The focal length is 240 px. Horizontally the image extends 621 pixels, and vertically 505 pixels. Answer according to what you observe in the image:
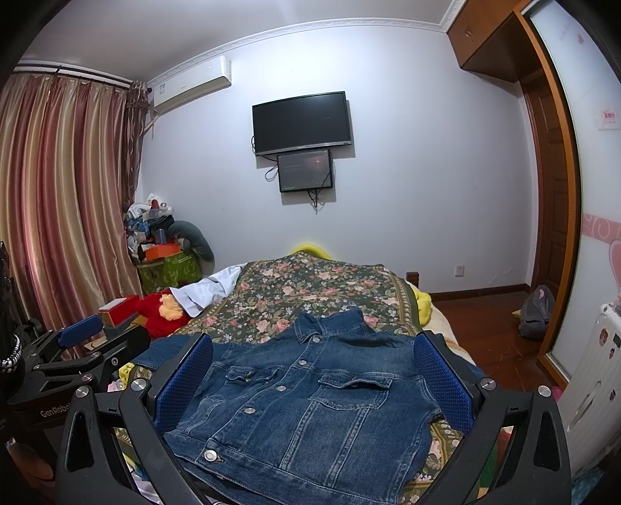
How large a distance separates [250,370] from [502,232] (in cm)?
220.6

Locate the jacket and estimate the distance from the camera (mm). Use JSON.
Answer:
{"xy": [311, 408], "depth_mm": 295}

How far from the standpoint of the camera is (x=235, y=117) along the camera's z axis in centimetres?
167.9

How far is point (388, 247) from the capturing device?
1821 millimetres

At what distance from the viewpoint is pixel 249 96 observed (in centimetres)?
161.0

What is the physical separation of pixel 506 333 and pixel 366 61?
7.638ft

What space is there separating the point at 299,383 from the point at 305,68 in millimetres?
2112

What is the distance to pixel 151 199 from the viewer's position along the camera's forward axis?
6.095 ft

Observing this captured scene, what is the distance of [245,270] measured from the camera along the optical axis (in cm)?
116.5

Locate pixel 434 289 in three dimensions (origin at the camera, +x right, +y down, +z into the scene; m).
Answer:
(1.051, 0.240, 1.869)

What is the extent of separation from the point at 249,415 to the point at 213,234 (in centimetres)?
193.8

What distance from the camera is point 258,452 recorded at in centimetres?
21.8

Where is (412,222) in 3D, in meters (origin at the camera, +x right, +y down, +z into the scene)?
(0.779, -0.311, 1.736)

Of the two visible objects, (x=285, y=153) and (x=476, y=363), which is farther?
(x=285, y=153)

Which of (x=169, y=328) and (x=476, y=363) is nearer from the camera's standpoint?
(x=169, y=328)

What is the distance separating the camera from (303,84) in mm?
1529

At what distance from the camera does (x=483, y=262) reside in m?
1.73

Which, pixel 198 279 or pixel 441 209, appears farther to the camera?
pixel 198 279
